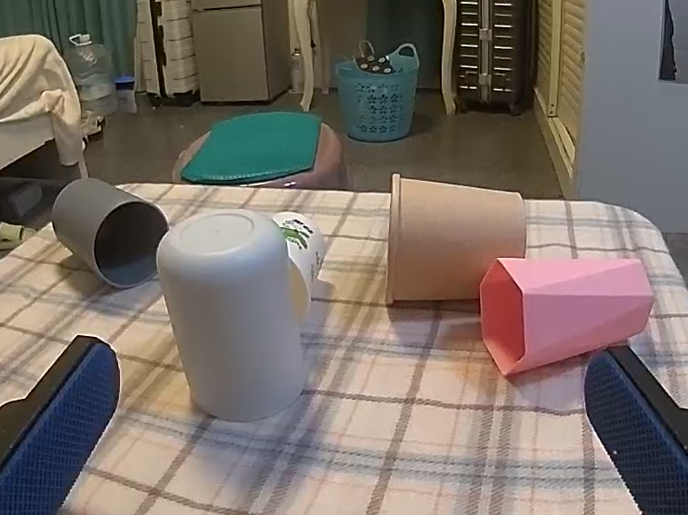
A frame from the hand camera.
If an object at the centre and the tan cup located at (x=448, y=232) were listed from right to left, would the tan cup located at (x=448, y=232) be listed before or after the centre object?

before

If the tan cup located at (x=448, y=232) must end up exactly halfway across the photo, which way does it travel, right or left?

left

